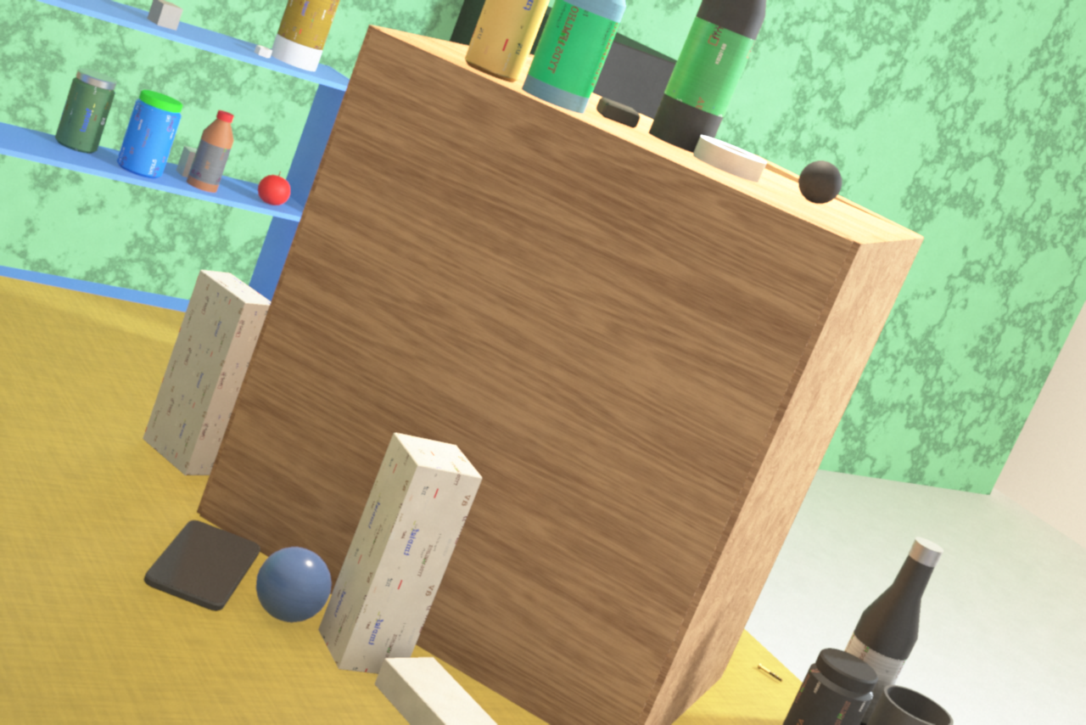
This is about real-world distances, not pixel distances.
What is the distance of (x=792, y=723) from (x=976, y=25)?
429.5 cm

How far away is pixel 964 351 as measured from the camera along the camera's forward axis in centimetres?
609.4

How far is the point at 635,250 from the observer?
4.428 feet

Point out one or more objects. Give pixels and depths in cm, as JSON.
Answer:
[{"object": "ball", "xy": [293, 584], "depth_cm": 138.0}]

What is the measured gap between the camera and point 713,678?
5.334ft

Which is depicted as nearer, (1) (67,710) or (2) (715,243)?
(1) (67,710)

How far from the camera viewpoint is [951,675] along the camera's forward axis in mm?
4362

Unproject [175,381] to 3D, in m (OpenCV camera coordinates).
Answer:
(-0.384, 0.020, 1.647)

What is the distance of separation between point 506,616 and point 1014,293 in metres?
5.06

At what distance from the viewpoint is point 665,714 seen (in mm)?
1462

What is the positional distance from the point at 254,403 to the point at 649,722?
1.571 ft

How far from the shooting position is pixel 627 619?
1383 mm

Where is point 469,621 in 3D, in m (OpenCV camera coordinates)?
(-0.067, 0.237, 1.445)

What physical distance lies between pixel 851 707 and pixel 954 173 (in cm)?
440.0

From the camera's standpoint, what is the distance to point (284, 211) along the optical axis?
9.662 feet

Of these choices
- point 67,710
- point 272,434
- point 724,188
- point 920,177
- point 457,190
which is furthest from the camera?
point 920,177

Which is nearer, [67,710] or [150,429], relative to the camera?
[67,710]

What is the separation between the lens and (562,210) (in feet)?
4.50
